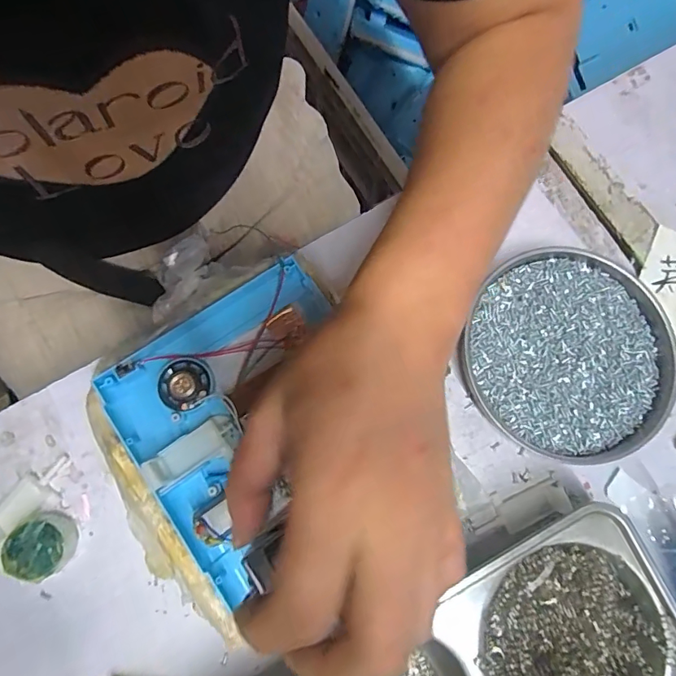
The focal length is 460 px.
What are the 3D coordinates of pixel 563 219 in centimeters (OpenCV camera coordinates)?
(16.8, -8.9, 33.5)

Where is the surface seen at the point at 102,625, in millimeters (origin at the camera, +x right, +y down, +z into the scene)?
(-134, 165, 280)

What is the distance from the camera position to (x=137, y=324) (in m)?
0.367

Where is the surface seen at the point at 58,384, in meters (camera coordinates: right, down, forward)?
(-0.175, 0.029, 0.303)

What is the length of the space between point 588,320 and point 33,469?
36.7 cm

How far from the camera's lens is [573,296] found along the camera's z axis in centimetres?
31.1

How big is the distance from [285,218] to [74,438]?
9.08 inches

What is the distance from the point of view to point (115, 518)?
29.1 centimetres

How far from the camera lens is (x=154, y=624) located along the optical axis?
0.913 ft

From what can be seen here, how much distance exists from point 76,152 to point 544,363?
29.2cm

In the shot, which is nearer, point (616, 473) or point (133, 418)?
point (133, 418)

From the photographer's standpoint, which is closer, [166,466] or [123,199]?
[166,466]

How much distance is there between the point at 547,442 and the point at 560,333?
74 mm

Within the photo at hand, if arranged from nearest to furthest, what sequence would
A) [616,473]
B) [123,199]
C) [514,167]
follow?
[514,167], [616,473], [123,199]

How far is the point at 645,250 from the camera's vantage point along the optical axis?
326 mm

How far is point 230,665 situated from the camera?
274 millimetres

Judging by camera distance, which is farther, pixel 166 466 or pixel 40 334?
pixel 40 334

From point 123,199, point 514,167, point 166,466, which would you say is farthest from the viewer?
point 123,199

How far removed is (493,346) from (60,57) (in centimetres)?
26.9

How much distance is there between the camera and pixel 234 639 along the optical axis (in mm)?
245

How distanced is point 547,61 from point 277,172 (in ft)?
0.755

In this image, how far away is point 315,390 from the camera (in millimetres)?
175

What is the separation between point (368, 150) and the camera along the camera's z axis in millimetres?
671
